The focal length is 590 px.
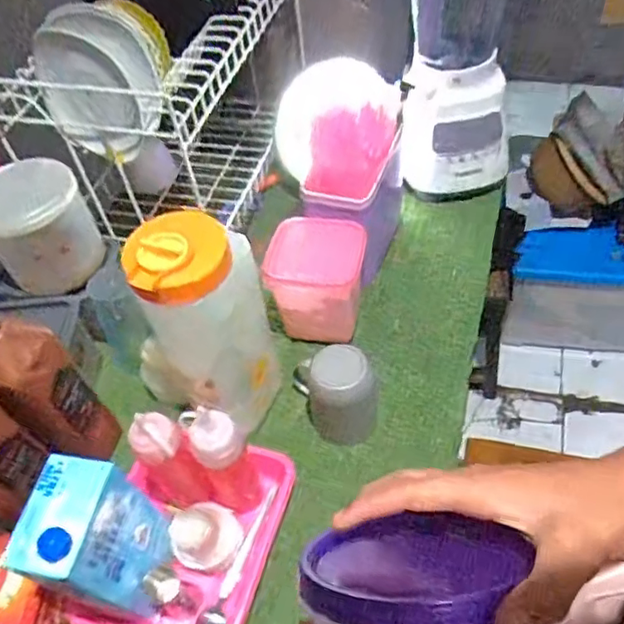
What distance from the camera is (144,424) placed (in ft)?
1.75

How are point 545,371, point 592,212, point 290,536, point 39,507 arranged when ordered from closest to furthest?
point 39,507 < point 290,536 < point 592,212 < point 545,371

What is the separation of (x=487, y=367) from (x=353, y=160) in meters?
1.24

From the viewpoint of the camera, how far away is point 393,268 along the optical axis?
848 mm

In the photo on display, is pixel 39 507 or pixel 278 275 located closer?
pixel 39 507

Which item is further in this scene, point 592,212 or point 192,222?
point 592,212

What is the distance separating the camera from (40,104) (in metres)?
0.70

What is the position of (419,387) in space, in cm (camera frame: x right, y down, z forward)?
(13.6, 9.6, 74.6)

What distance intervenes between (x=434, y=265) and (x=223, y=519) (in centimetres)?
45.7

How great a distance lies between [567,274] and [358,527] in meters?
1.48

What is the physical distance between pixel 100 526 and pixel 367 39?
890 millimetres

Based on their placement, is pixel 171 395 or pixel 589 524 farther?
pixel 171 395

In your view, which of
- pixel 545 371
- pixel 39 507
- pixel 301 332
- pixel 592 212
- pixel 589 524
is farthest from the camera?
pixel 545 371

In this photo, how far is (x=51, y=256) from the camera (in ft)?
2.31

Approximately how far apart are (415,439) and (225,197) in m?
0.49

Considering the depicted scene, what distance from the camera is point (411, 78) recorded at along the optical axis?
0.97m

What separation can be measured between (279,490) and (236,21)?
0.59 meters

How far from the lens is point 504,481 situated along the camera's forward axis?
12.16 inches

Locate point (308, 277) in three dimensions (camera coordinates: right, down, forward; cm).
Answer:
(-0.4, -3.9, 69.2)

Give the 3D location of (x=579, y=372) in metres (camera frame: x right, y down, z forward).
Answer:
(0.860, 0.198, 1.893)

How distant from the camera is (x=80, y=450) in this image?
0.64m

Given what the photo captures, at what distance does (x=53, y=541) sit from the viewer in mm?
441

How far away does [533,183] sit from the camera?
5.401ft
